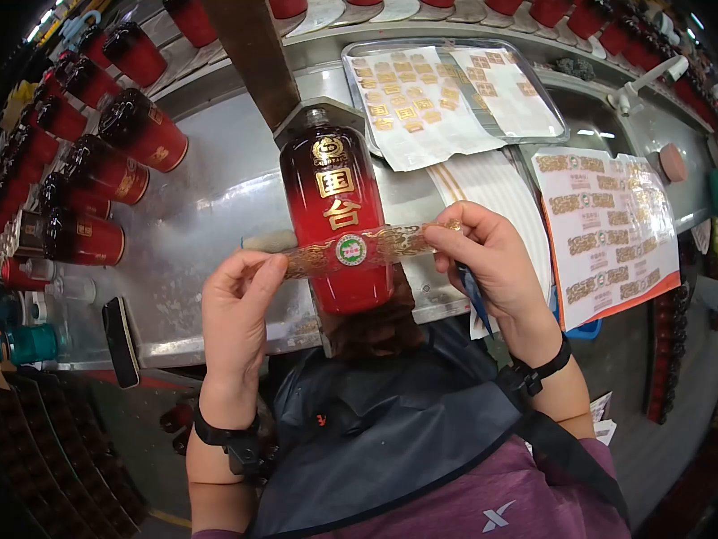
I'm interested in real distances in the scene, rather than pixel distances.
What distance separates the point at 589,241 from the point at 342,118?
0.403 m

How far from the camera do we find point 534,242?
1.091 ft

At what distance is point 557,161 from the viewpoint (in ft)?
1.077

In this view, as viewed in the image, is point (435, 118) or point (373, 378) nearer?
point (373, 378)

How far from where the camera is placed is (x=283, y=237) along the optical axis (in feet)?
0.782

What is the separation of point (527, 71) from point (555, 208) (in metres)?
0.275

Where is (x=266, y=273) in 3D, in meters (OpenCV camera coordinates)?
(-0.071, 0.003, 0.207)

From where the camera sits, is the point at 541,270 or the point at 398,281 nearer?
the point at 398,281

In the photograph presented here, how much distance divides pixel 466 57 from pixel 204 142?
472 millimetres

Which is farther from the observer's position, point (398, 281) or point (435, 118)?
point (435, 118)

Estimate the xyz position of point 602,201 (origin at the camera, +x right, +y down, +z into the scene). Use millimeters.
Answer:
(421, -121, 329)

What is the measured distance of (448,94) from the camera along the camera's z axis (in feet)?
1.153

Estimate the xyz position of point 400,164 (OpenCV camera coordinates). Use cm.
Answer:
(4.9, -12.4, 30.7)

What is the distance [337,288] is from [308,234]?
53 mm

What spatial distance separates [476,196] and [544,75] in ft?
1.160

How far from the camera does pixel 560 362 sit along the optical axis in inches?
8.80

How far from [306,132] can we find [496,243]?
198 mm

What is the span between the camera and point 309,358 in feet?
1.229

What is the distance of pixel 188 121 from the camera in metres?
0.363

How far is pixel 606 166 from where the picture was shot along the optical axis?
0.336 metres

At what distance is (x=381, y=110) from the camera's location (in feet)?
1.148
